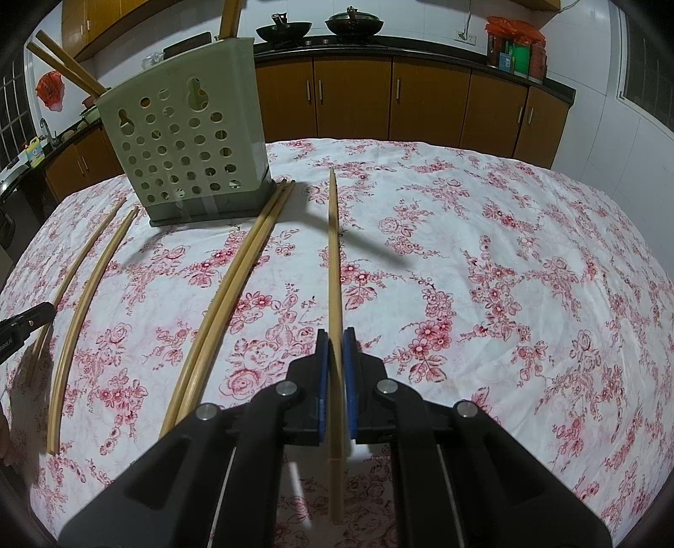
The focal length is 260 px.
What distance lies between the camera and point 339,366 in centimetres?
11.8

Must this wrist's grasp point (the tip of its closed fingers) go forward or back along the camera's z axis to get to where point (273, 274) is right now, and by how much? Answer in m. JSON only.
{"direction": "forward", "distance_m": 0.033}

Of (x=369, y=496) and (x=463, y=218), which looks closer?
(x=369, y=496)

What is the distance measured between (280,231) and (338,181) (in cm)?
8.4

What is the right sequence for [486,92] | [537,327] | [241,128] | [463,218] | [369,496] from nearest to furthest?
1. [369,496]
2. [537,327]
3. [241,128]
4. [463,218]
5. [486,92]

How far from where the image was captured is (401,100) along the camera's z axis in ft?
3.453

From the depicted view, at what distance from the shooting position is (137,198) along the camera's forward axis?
249 mm

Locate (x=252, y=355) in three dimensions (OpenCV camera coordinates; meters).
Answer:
(-0.044, 0.042, 0.127)

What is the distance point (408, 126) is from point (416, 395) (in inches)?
55.32

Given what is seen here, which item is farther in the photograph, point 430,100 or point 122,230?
point 430,100

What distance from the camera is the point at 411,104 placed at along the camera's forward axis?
3.483ft

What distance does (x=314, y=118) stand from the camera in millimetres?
1153

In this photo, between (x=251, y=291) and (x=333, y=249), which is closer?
(x=251, y=291)

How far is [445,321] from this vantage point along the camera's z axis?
0.136 metres

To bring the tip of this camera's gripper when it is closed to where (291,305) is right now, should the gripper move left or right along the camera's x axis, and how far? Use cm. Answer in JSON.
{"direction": "left", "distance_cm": 2.6}

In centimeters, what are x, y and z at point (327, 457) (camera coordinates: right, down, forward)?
(-0.4, 8.0, 9.3)

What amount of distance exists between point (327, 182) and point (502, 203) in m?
0.181

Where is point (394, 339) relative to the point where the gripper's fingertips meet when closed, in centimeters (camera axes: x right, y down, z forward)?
(3.0, -0.3, 0.2)

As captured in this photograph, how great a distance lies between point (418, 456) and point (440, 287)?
0.117 m

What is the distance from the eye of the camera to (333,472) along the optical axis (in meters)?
0.088

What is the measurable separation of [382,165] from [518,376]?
23.6cm

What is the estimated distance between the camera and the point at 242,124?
0.479 ft

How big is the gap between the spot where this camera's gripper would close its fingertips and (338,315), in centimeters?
1.7

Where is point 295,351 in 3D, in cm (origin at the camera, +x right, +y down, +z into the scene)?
(-2.1, 3.9, 12.8)

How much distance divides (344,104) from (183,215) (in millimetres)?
1207

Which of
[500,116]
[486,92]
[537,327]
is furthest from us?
[500,116]

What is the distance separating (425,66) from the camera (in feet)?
2.920
